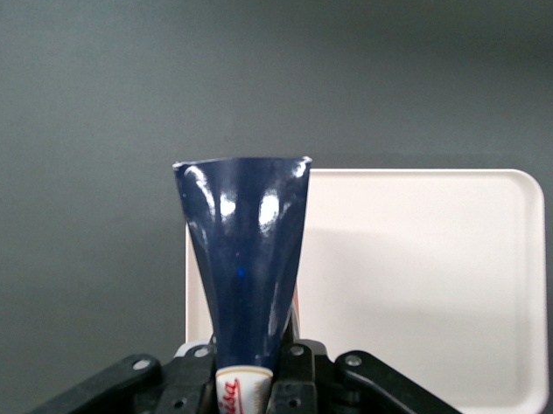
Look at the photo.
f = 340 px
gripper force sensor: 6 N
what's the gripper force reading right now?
6 N

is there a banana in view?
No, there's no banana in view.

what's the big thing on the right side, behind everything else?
a white tray

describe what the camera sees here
A black gripper is at a dark blue tube with a white cap, with a white tray behind it on a dark grey surface.

How much farther off is the tray at pixel (416, 276) than the blue tube at pixel (246, 259) (cm)? Roughly is fine.
24 centimeters

